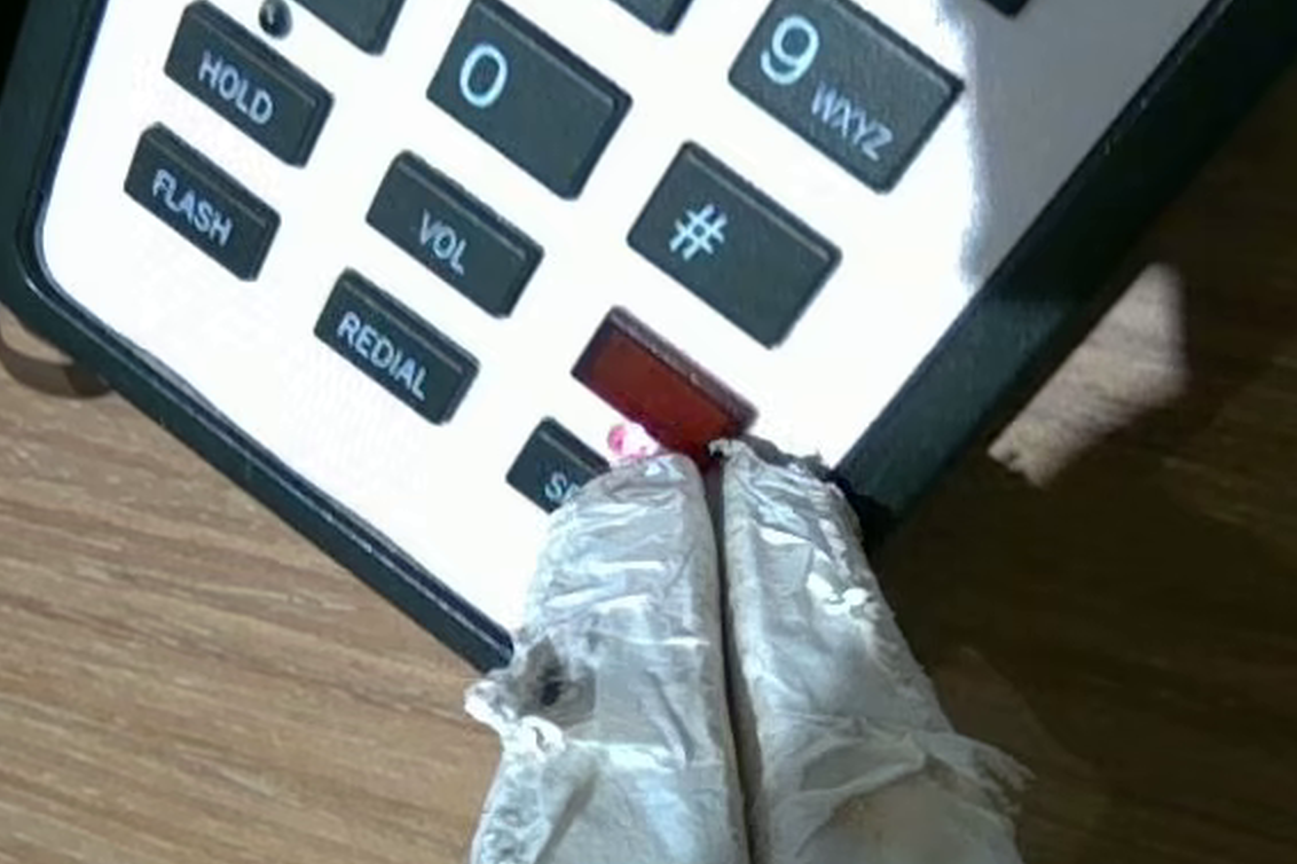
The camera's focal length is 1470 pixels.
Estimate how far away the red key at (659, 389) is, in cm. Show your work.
Actual span: about 1.3 cm
Edge pixels: (593, 340), (725, 439)
Span in the image = sqrt((725 - 593)^2 + (439 - 340)^2) = 165 px
Distance = focal length * actual span / span in the image = 1470 * 1.3 / 165 = 11.6 cm
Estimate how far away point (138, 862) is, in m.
0.199
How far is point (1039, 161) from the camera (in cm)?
10.1
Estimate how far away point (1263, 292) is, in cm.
13.0
